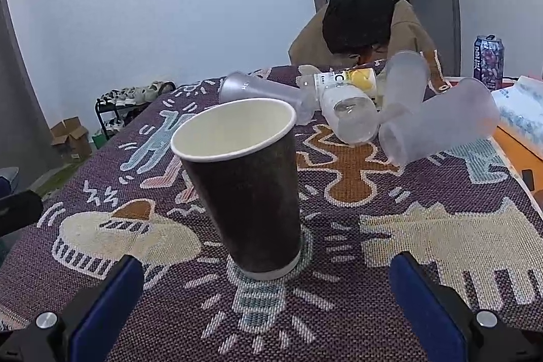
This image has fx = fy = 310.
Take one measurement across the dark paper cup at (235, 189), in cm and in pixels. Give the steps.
Real size ≈ 13.3 cm
Endpoints: (232, 101), (238, 266)
Size in pixels = √((238 - 232)² + (266 - 101)²) = 165 px
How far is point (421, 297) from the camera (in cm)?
8.1
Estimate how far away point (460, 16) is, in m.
1.46
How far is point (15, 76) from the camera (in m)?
2.00
